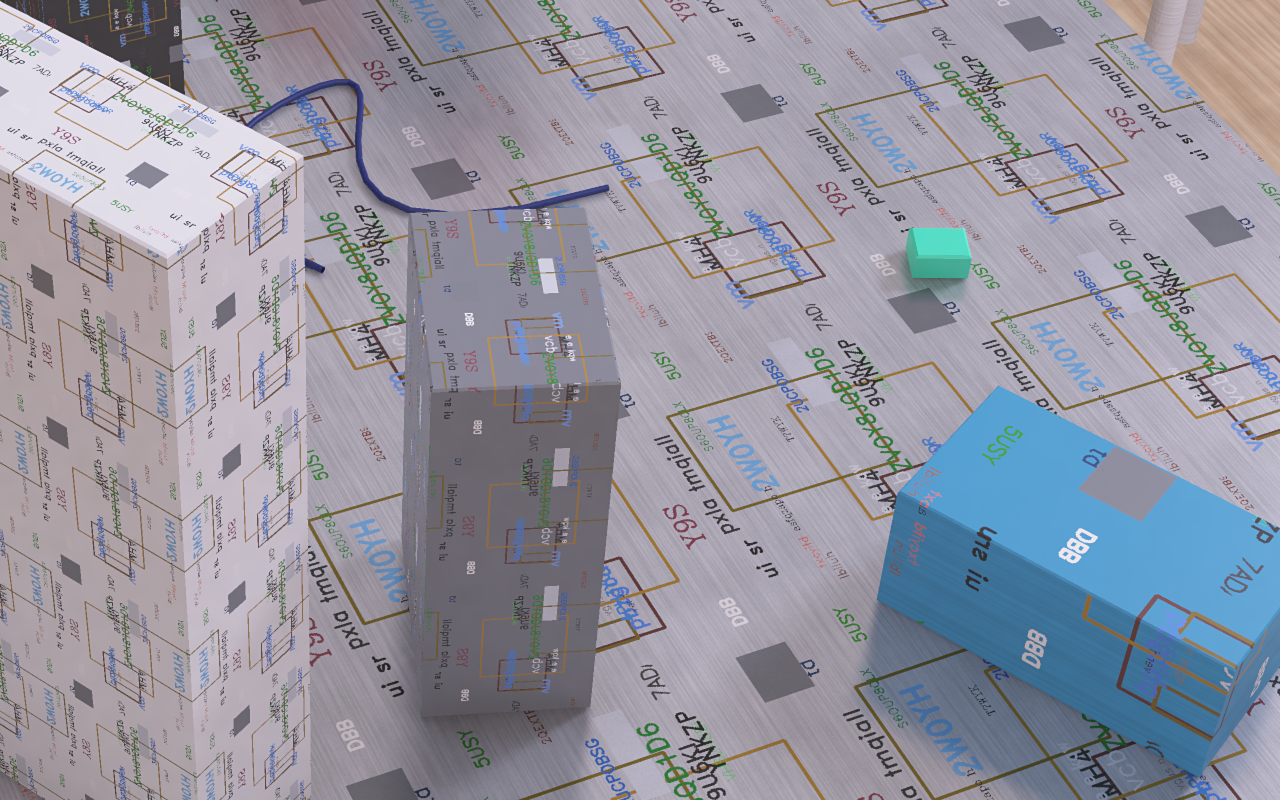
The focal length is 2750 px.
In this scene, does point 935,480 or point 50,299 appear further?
point 935,480

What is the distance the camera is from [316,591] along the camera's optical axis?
103.1 cm

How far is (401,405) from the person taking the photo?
43.60 inches

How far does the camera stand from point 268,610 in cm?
87.0

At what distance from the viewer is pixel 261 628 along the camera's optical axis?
2.857 ft

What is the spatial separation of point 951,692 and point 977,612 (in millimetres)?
31

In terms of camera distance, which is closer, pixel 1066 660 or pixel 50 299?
pixel 50 299

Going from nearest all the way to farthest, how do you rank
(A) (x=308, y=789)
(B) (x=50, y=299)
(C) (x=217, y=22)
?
(B) (x=50, y=299) → (A) (x=308, y=789) → (C) (x=217, y=22)

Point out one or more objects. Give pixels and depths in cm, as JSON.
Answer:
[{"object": "box", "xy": [1090, 577], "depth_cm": 98.3}]

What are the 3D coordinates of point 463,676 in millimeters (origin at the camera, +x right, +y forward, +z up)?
(-63, 977, -98)

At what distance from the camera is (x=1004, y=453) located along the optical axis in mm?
1026

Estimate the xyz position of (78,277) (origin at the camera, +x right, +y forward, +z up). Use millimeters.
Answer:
(-155, 758, 34)

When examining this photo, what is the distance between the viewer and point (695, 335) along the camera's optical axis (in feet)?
3.778

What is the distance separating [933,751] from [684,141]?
36.1cm

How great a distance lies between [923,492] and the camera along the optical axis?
3.308 feet

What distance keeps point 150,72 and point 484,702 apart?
296 mm

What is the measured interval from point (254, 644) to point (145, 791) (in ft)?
0.239

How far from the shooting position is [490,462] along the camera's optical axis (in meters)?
0.905
